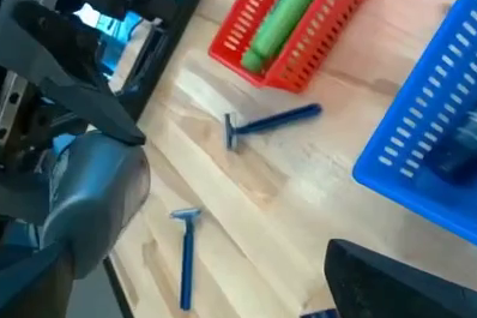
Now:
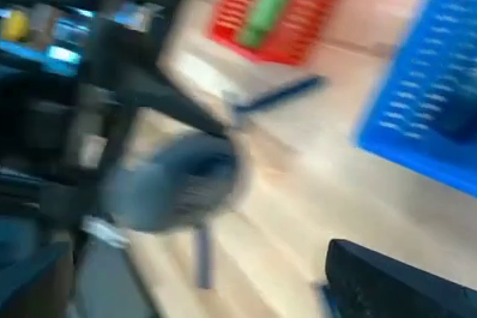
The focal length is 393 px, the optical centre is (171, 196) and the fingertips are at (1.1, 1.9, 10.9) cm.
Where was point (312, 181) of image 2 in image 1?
[300, 208]
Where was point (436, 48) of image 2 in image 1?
[435, 90]
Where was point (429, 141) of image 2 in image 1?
[425, 180]
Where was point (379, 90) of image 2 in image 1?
[378, 125]
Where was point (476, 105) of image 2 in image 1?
[471, 148]
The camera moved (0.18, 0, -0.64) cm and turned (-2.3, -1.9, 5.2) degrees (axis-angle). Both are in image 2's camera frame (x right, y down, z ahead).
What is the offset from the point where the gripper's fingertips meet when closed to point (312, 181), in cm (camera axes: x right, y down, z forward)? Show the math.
Match in image 1: (300, 208)
Lens distortion: small
With the camera's turn undone = (300, 208) rotated by (2.3, 1.9, -5.2) degrees = (314, 180)
Disparity in x = 314 - 312 = 2 px, too small to triangulate
Depth by eye ≈ 34.9 cm
Right of the camera = (x - centre x) × depth / focal length = (312 - 171) × 34.9 / 393 = 12.5 cm
Down from the camera = (y - centre y) × depth / focal length = (181 - 196) × 34.9 / 393 = -1.3 cm
Offset = (right, down, depth) - fingertips = (12.5, -1.3, 34.9) - (1.1, 1.9, 10.9) = (11.4, -3.2, 24.0) cm
Between the fingers? no
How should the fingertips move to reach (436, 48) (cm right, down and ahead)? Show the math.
Match in image 1: (435, 90)
Lens distortion: small
With the camera's turn undone = (435, 90) rotated by (2.3, 1.9, -5.2) degrees = (446, 45)
Disparity in x = 446 - 436 = 10 px
Pixels from centre = 446 - 171 = 275 px
Depth = (focal length × move right - pixels from centre × move ahead) / disparity = (393 × 0.18 - 275 × (-0.64)) / 10 = (70.74 - (-176)) / 10 = 246.74 / 10 = 24.7 cm
Right of the camera ≈ 16.9 cm
Down from the camera ≈ -9.4 cm
Offset = (right, down, depth) - fingertips = (16.9, -9.4, 24.7) - (1.1, 1.9, 10.9) = (15.8, -11.3, 13.8) cm
Between the fingers? no
